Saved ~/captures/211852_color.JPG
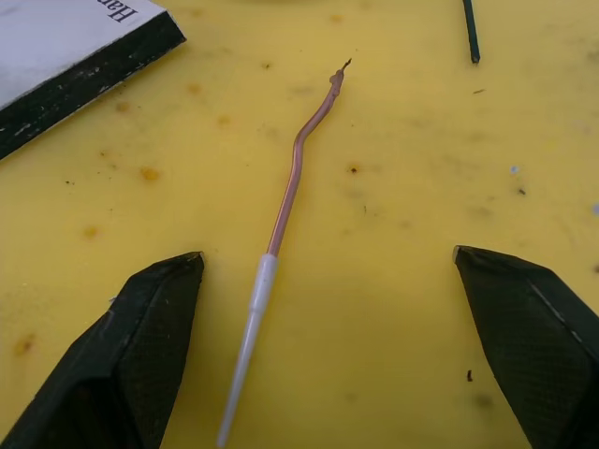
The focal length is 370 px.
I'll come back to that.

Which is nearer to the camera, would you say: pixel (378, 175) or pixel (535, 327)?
pixel (535, 327)
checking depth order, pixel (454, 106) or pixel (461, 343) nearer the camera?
pixel (461, 343)
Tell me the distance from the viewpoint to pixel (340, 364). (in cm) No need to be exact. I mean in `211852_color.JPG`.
9
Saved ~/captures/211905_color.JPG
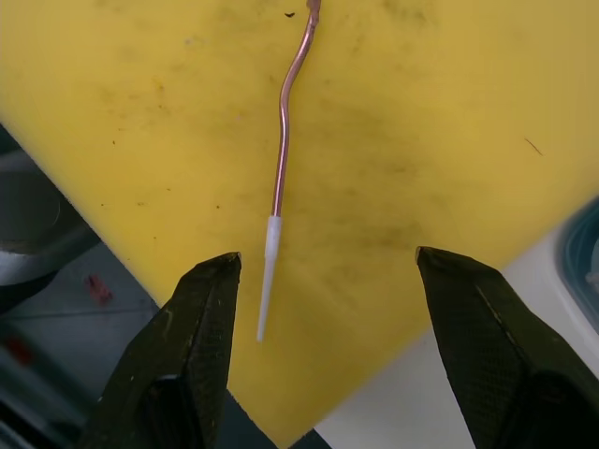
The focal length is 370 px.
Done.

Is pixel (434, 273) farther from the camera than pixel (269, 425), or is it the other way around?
pixel (269, 425)
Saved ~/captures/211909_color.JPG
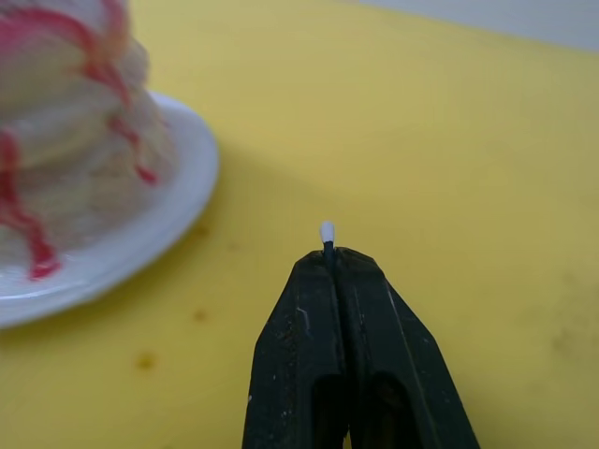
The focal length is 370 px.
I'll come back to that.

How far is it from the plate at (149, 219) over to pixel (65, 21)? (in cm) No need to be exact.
6
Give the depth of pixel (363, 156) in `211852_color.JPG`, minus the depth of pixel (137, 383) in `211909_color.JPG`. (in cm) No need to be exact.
3
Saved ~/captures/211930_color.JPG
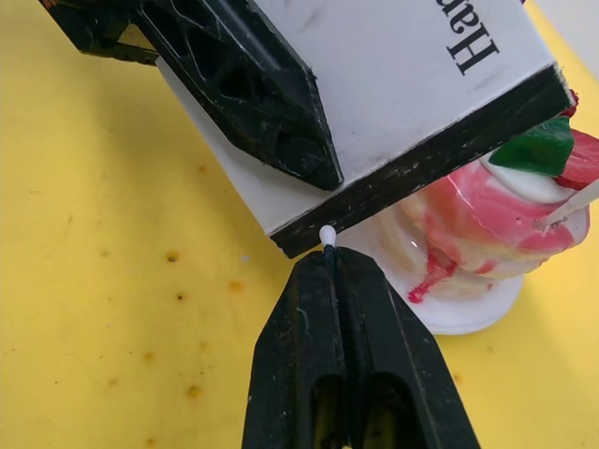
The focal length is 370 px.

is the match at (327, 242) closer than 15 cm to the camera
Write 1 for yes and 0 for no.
1
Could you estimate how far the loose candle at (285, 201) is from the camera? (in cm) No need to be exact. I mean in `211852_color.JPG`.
11
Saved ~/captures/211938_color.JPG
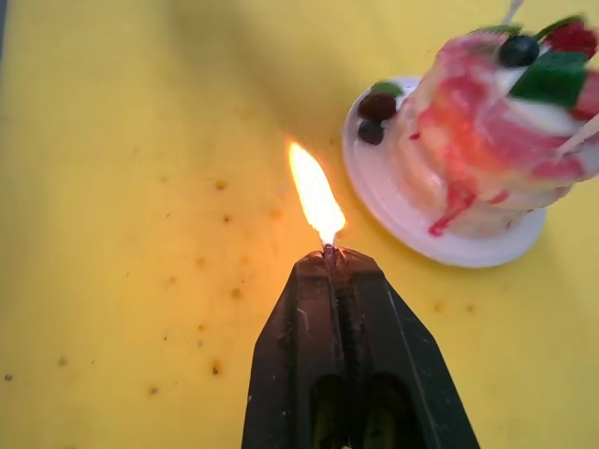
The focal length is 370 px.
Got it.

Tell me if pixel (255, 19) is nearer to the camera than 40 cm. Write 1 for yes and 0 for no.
1
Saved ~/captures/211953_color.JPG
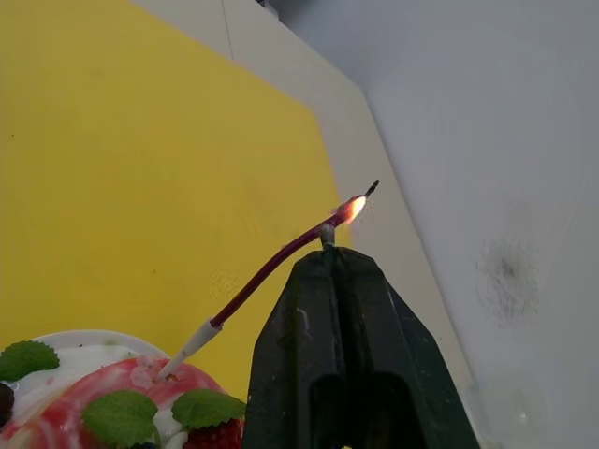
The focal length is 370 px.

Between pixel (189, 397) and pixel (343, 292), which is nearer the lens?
pixel (343, 292)
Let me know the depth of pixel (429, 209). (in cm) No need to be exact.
66
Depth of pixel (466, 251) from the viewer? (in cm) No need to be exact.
60
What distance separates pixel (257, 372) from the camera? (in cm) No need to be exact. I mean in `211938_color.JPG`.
6
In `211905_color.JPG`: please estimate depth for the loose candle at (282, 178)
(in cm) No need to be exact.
12
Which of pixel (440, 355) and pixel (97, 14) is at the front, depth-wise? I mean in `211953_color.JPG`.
pixel (440, 355)
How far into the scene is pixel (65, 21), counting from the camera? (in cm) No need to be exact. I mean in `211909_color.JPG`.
8
